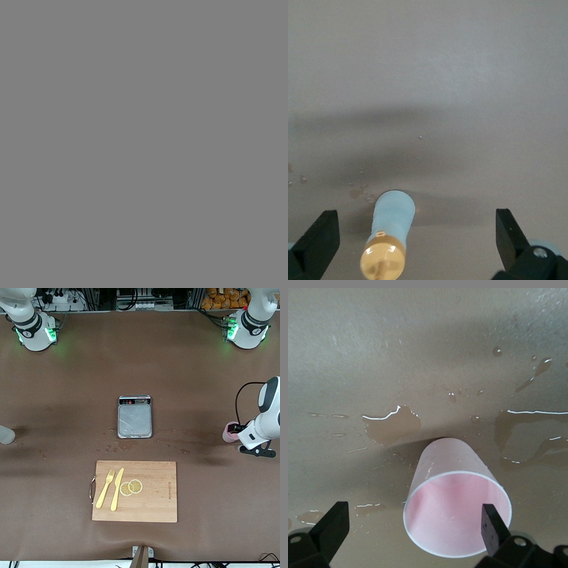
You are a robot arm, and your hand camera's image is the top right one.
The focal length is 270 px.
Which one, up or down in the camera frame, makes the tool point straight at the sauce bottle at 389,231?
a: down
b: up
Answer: a
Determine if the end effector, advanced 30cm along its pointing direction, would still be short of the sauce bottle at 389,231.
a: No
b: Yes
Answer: a
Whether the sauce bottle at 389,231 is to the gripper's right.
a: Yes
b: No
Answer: b
